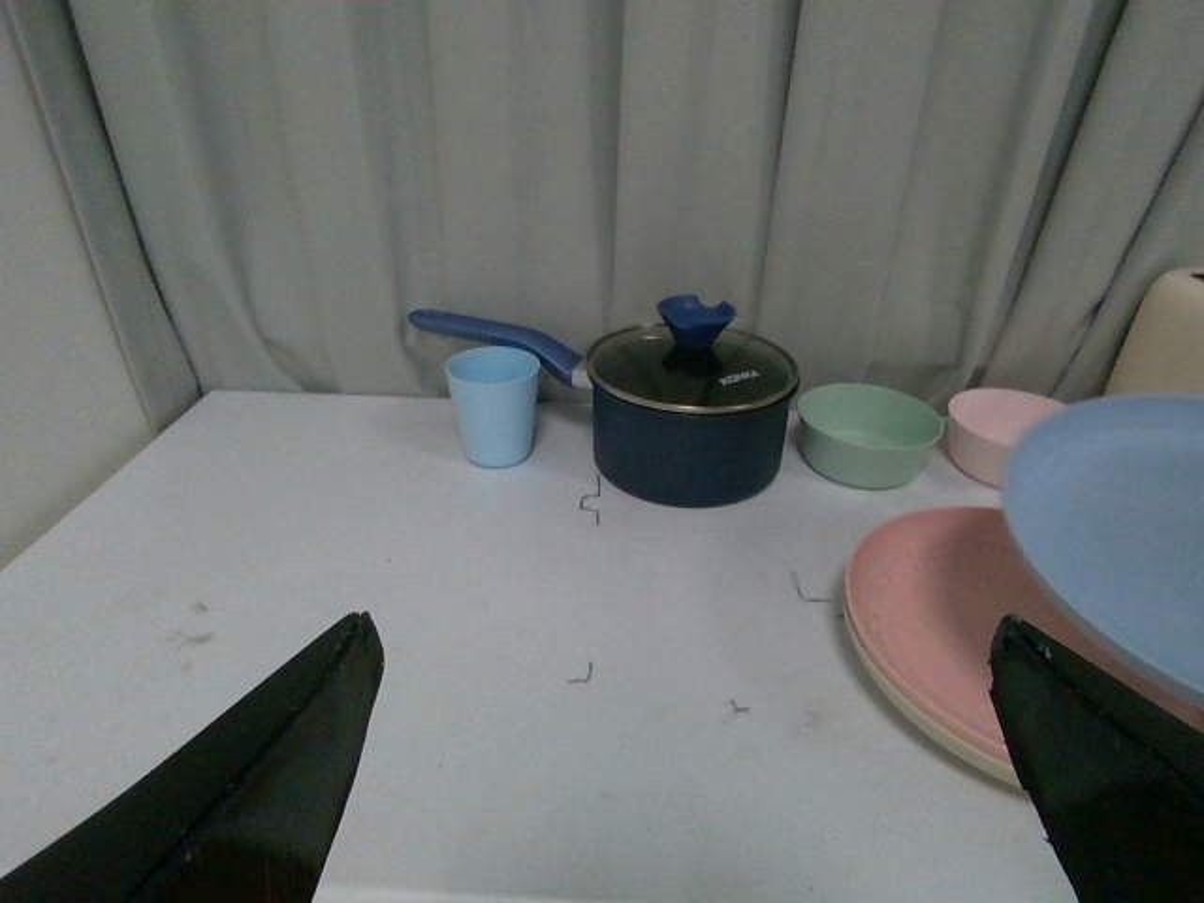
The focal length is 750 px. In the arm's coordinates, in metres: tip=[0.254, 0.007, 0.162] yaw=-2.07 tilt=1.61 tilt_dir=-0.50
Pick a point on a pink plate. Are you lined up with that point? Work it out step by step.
Pink plate: pixel (932, 602)
Going straight down, the gripper lands: below the image
Offset right in the image: about 0.215 m
Offset up in the image: about 0.302 m
Image right, in the arm's axes = (cos(yaw), sin(yaw)) = (cos(-2.07), sin(-2.07)) = (-0.479, -0.878)
Image up, in the arm's axes = (-sin(yaw), cos(yaw)) = (0.878, -0.479)
Move = offset right * image right + offset up * image up = 0.215 * (-0.479, -0.878) + 0.302 * (0.878, -0.479) = (0.162, -0.333) m
New position = tip + move = (0.254, 0.007) + (0.162, -0.333) = (0.416, -0.326) m
Length of the move = sqrt(0.162^2 + (-0.333)^2) = 0.370 m
Lined up (within 0.02 m)? 0.370 >= 0.02, so no
